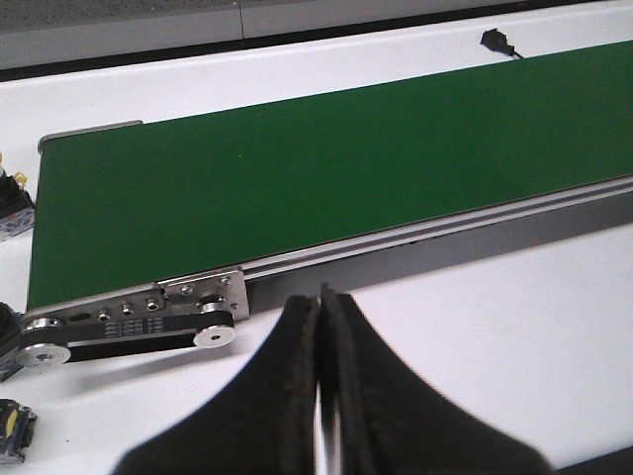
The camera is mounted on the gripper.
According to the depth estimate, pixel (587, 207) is 16.9 inches from the camera.
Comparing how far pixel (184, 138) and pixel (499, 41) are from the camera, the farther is pixel (499, 41).
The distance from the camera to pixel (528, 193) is 13.6 inches.
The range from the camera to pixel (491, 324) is 14.2 inches.
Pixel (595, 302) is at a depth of 14.6 inches.
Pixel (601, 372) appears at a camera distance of 13.3 inches.
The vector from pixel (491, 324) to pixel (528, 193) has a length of 3.9 inches.
